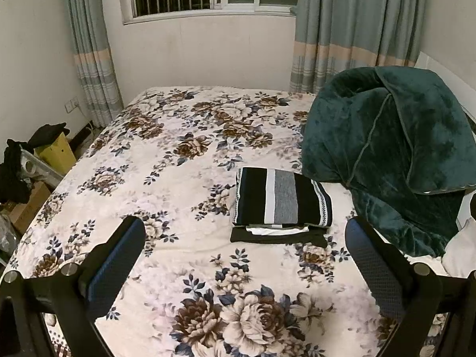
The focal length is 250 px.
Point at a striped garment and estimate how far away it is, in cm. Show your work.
Position in the image: (278, 206)
Edges: (234, 203), (331, 208)
Span in the image = √((331 - 234)² + (208 - 203)²) = 97 px
Actual span ≈ 30.2 cm
Distance from the camera = focal length × actual span / span in the image = 250 × 30.2 / 97 = 77.8 cm
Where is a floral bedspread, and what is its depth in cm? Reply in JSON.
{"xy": [205, 313], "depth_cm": 55.5}
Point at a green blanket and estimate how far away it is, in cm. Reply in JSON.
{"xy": [386, 132], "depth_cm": 87.8}
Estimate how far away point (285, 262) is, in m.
0.704
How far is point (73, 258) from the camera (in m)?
0.631
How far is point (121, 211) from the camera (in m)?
0.834
